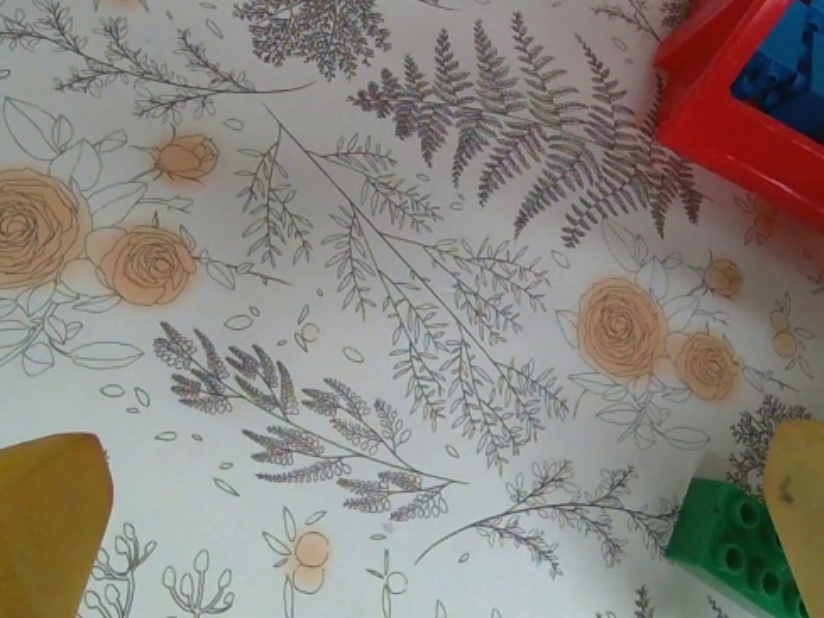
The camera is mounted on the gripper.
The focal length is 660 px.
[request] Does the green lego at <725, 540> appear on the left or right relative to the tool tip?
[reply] right
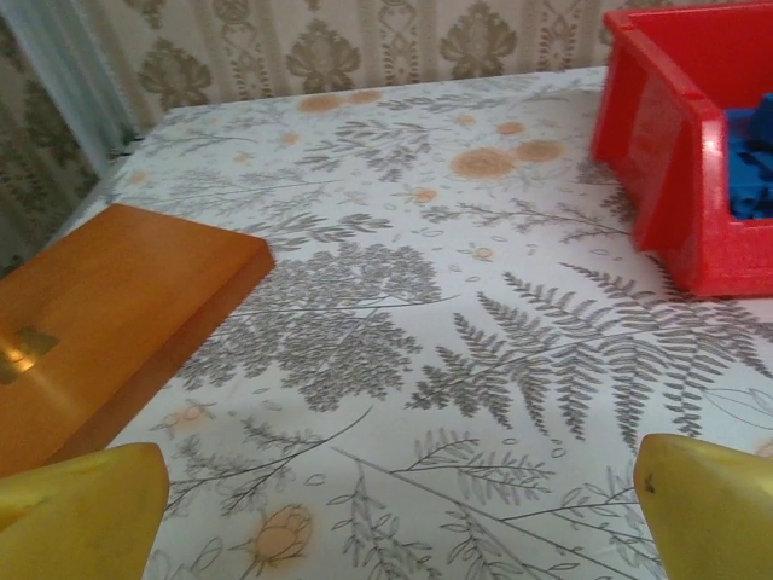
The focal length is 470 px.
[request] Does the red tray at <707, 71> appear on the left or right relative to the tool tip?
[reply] right
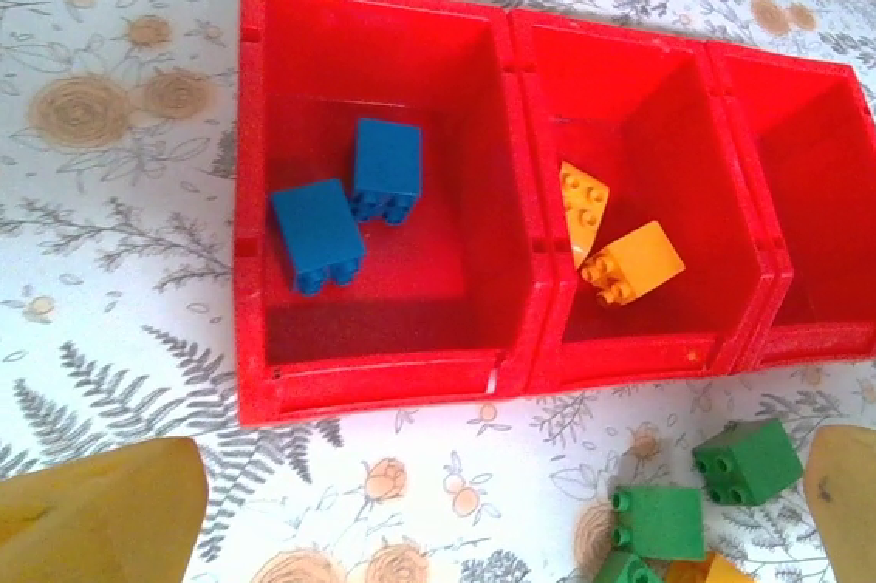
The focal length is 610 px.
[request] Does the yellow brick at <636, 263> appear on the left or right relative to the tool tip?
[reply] right
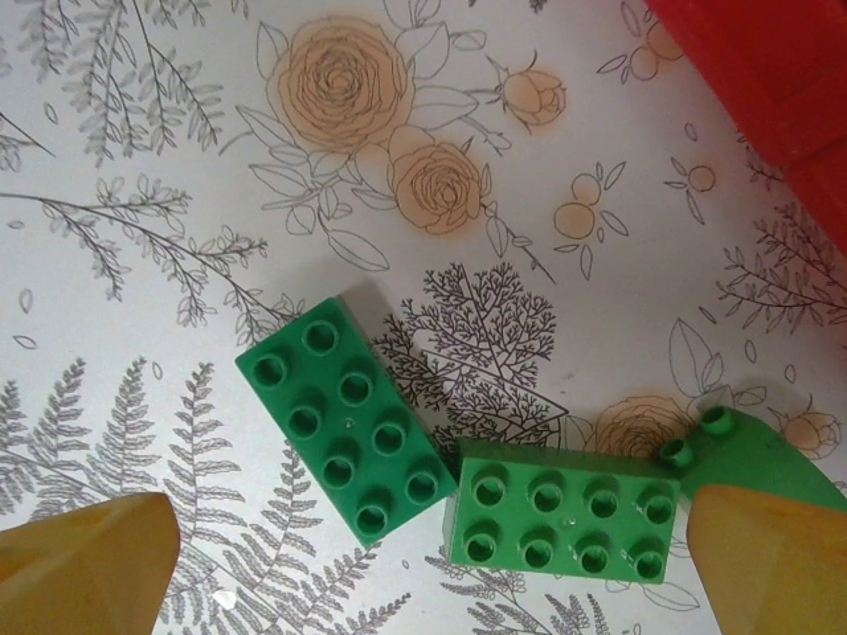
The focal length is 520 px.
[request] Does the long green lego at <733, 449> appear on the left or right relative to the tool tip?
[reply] right
